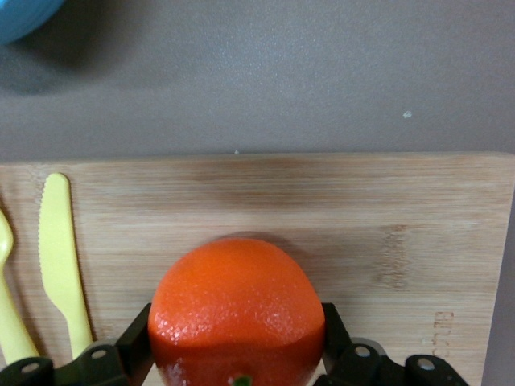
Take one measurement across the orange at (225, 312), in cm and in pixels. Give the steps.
Real size ~ 7.0 cm
Endpoints: (150, 312), (323, 312)
Size in pixels = 323 - 150 = 173 px
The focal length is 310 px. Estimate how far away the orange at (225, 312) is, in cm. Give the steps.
Distance = focal length * real size / size in pixels = 310 * 7.0 / 173 = 12.5 cm
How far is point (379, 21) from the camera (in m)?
0.147
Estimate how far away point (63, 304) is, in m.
0.174
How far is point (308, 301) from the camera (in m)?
0.127
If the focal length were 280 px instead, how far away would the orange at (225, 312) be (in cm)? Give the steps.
Distance = focal length * real size / size in pixels = 280 * 7.0 / 173 = 11.3 cm
